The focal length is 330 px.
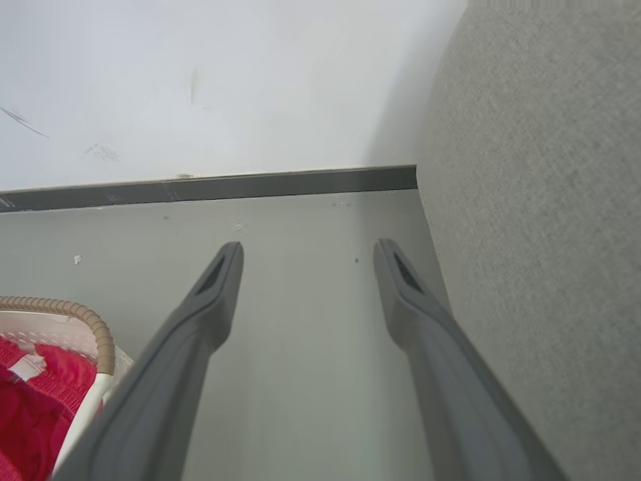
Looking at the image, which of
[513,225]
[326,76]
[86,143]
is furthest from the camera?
[86,143]

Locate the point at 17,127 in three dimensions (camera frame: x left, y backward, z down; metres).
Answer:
(0.407, -0.398, -0.152)

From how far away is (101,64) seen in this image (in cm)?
33.8

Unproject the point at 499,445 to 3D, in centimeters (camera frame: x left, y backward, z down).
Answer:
(-2.9, -5.5, 3.3)

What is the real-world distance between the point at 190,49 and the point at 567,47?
32.5 cm

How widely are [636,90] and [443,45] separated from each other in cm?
26.0

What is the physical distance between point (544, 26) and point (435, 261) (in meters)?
0.306

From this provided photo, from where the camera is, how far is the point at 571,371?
138mm

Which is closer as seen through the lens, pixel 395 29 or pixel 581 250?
pixel 581 250

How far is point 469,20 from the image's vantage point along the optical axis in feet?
0.757

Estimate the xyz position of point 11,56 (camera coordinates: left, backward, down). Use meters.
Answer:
(0.343, -0.322, -0.205)

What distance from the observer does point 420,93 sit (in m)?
0.381

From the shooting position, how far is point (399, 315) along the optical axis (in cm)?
8.8

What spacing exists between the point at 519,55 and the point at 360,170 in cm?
30.5

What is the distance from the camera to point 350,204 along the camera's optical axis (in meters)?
0.500

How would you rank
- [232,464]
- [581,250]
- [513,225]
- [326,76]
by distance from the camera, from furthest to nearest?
[326,76], [232,464], [513,225], [581,250]

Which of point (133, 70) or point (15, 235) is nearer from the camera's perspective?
point (133, 70)

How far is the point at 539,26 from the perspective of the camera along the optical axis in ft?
0.535

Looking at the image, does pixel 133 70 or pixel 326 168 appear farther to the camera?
pixel 326 168

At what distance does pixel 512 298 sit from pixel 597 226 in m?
0.061

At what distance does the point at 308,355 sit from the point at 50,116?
44.0cm

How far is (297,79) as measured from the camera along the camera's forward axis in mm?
363

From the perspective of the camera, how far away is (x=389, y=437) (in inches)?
12.71
